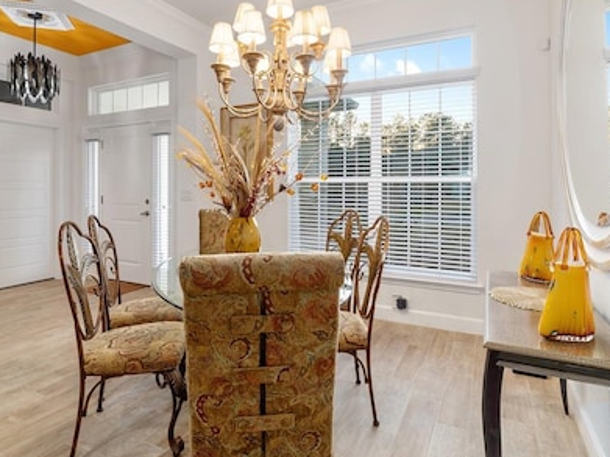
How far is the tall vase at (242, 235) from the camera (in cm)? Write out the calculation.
Opposite edges: (224, 237), (261, 237)
Real span ≈ 18.1 cm
Span in the image = 261 - 224 = 37 px
Focal length ≈ 390 px
Depth = focal length × real span / span in the image = 390 × 18.1 / 37 = 190.8 cm
